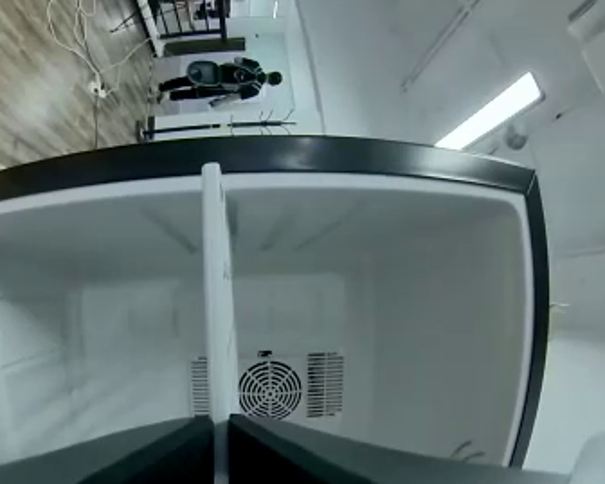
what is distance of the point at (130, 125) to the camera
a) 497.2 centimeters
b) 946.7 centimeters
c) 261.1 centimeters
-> c
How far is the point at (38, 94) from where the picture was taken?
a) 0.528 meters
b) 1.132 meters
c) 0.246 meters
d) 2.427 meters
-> b
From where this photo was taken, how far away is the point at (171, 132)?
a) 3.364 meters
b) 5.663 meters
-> a
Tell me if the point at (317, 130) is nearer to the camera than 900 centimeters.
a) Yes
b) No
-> a
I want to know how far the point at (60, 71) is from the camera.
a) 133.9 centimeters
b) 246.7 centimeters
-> a
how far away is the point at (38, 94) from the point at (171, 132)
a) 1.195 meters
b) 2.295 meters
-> b
